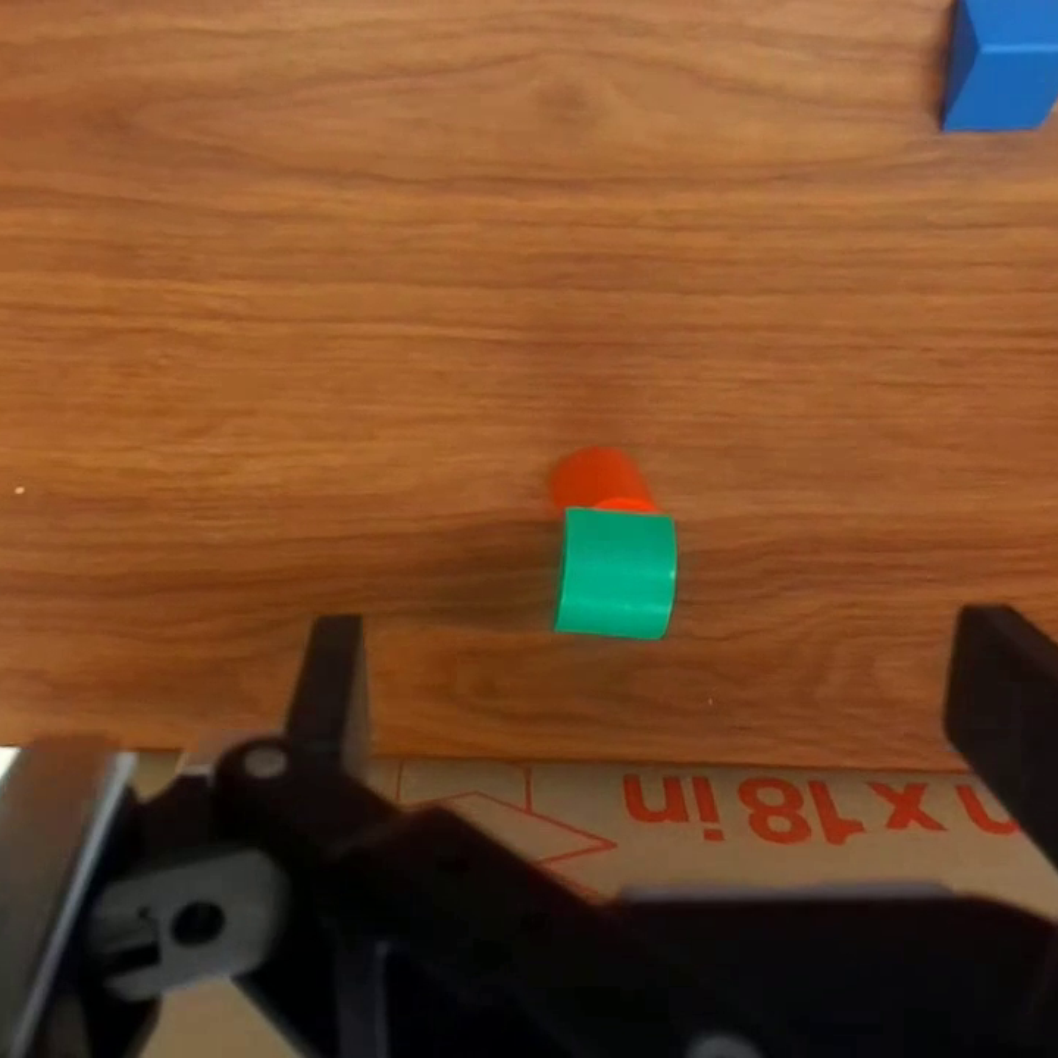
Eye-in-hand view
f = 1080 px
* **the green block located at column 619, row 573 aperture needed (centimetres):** 2.9
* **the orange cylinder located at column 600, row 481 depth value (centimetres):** 32.4
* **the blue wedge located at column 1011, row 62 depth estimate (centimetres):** 30.0
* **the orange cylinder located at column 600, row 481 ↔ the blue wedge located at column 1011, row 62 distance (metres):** 0.162
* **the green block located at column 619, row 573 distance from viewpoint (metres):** 0.275
